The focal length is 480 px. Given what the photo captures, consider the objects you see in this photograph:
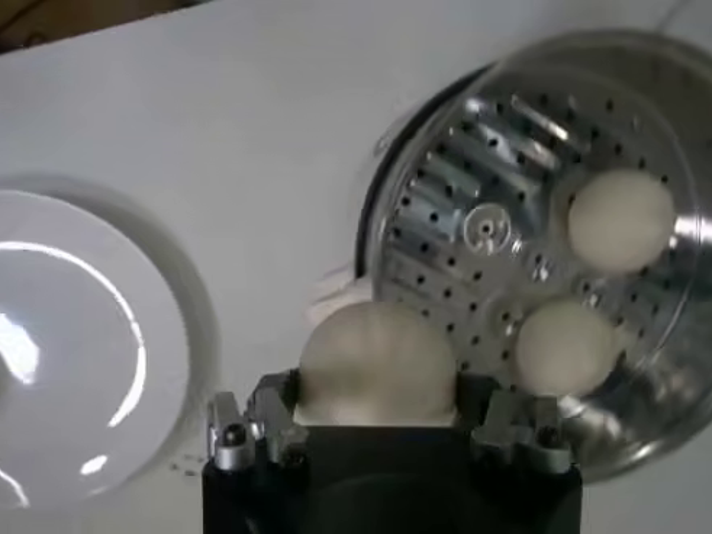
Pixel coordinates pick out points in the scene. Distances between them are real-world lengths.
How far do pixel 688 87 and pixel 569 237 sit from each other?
125 millimetres

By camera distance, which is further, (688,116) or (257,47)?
(257,47)

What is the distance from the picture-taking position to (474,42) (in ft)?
1.58

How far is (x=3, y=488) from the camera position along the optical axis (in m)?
0.49

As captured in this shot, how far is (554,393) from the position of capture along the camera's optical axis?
0.36 m

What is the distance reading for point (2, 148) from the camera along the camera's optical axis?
435mm

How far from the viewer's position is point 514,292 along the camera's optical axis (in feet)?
1.24

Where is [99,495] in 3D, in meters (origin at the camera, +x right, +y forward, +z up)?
(-0.283, 0.515, -0.251)

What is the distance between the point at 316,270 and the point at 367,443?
1.142 ft

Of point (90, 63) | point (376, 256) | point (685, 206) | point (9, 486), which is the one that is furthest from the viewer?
point (9, 486)

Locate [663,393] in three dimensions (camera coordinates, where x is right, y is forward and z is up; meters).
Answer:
(0.237, 0.365, -0.098)

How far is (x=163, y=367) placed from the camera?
485mm

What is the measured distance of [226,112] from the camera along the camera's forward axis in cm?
45.7

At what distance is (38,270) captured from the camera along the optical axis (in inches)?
17.90

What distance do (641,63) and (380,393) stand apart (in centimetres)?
27.5

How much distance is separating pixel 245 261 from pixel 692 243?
404 millimetres

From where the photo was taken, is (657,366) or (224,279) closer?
(657,366)

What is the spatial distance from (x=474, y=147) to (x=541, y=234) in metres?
0.09

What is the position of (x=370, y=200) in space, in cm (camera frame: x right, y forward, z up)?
(1.0, 33.6, 4.6)

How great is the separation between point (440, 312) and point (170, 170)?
0.957 ft

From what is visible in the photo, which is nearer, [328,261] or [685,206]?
[685,206]

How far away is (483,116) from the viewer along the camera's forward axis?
13.69 inches

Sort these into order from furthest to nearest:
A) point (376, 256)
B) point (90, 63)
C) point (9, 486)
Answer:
point (9, 486), point (90, 63), point (376, 256)
